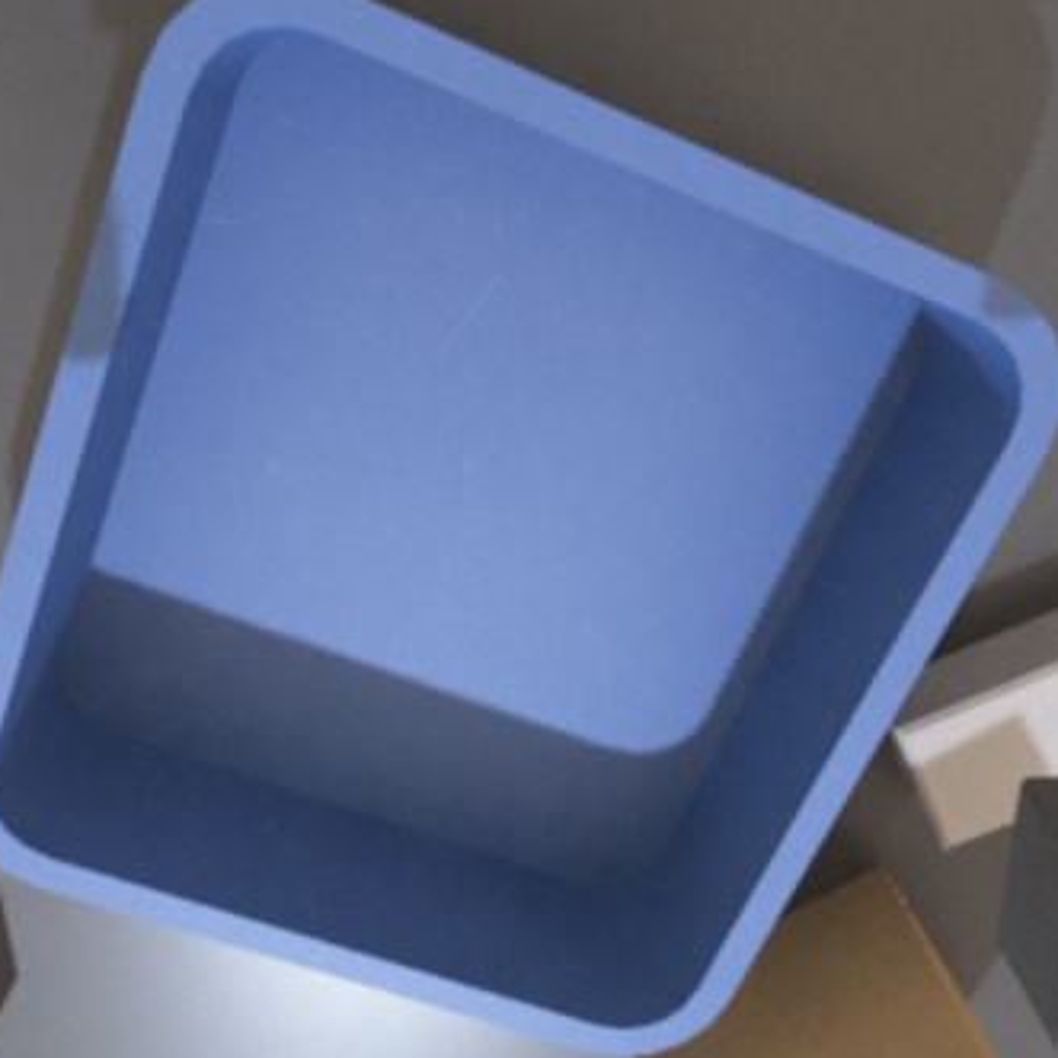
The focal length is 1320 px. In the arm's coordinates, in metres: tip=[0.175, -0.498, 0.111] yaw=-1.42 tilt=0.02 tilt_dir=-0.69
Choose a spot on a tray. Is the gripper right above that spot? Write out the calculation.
Tray: pixel (477, 529)
Where the gripper would land: (487, 540)
Gap right in the image ~ -0.002 m
Gap up in the image ~ 0.002 m
Image right, in the arm's axes = (cos(yaw), sin(yaw)) = (cos(-1.42), sin(-1.42)) = (0.150, -0.989)
Image up, in the arm's axes = (-sin(yaw), cos(yaw)) = (0.989, 0.150)
Move = gap right * image right + gap up * image up = -0.002 * (0.150, -0.989) + 0.002 * (0.989, 0.150) = (0.002, 0.002) m
Target = tip + move = (0.175, -0.498) + (0.002, 0.002) = (0.177, -0.496) m
Length of the move = sqrt(0.002**2 + 0.002**2) = 0.003 m
Lined up (within 0.02 m)? 0.003 < 0.02, so yes
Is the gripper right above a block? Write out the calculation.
Block: pixel (1037, 714)
Where the gripper would land: (487, 540)
Gap right in the image ~ 0.097 m
Gap up in the image ~ -0.031 m
Image right, in the arm's axes = (cos(yaw), sin(yaw)) = (cos(-1.42), sin(-1.42)) = (0.150, -0.989)
Image up, in the arm's axes = (-sin(yaw), cos(yaw)) = (0.989, 0.150)
Move = gap right * image right + gap up * image up = 0.097 * (0.150, -0.989) + (-0.031) * (0.989, 0.150) = (-0.016, -0.101) m
Target = tip + move = (0.175, -0.498) + (-0.016, -0.101) = (0.159, -0.599) m
Length of the move = sqrt((-0.016)**2 + (-0.101)**2) = 0.102 m
Lined up (within 0.02 m)? 0.102 >= 0.02, so no
